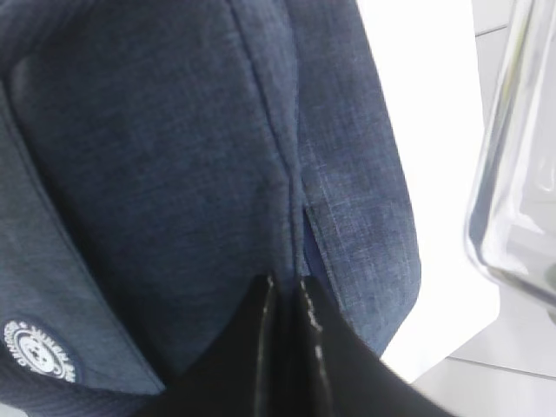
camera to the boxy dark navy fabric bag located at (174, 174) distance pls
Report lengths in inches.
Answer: Roughly 4.7 inches.
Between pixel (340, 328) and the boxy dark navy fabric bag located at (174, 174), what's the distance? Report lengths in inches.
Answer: Roughly 2.4 inches.
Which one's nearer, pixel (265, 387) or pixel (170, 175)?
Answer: Pixel (265, 387).
